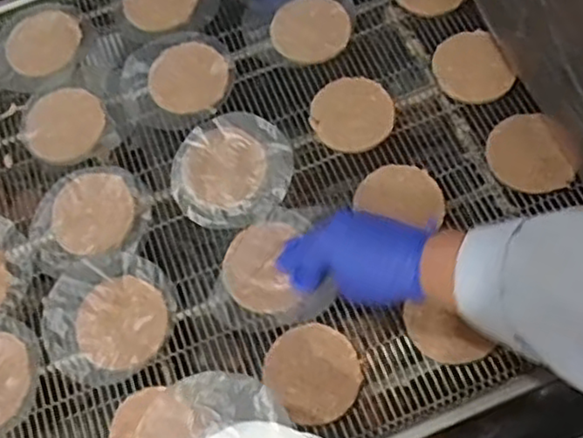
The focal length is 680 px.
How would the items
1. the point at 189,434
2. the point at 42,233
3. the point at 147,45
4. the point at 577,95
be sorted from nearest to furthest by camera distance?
the point at 189,434 < the point at 577,95 < the point at 42,233 < the point at 147,45

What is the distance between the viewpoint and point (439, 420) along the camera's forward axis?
1.804 feet

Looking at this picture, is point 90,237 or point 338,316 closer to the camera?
point 338,316

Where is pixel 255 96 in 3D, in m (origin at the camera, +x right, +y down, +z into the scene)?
(-0.037, -0.128, 0.734)

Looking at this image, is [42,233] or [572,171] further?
[42,233]

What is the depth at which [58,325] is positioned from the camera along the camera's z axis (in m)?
0.64

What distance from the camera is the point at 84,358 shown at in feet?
2.04

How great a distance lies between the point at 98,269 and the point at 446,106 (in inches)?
14.81

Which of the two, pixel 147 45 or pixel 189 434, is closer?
pixel 189 434

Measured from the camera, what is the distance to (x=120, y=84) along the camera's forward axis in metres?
0.76

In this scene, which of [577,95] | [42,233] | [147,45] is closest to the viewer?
[577,95]

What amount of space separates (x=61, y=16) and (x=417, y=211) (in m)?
0.47

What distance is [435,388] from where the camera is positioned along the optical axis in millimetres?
568

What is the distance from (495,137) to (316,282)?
22.1 cm

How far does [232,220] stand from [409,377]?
0.23 metres

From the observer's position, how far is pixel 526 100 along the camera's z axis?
26.35 inches

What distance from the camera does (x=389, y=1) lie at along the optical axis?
2.496 ft

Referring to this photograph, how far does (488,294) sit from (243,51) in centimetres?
42.6

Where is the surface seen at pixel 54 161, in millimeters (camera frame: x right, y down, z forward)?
(-241, -58, 724)

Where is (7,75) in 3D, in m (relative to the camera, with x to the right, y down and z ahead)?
(-0.309, -0.155, 0.781)

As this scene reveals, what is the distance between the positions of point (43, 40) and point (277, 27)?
0.864ft

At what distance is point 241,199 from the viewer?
0.67m

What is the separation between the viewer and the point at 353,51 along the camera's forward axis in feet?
2.47
